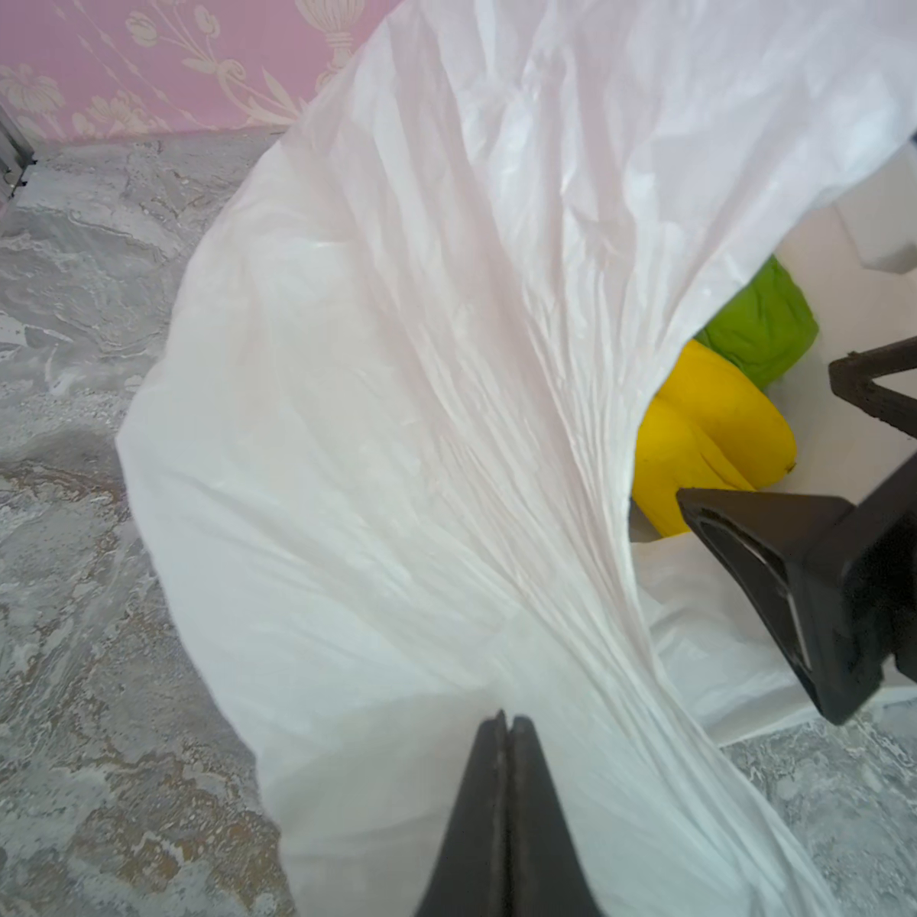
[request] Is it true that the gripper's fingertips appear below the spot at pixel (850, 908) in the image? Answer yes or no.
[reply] no
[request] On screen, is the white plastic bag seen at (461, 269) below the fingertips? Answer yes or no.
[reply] no
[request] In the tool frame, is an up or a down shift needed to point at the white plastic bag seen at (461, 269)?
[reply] up
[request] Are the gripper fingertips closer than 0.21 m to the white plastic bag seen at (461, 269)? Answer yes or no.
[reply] yes
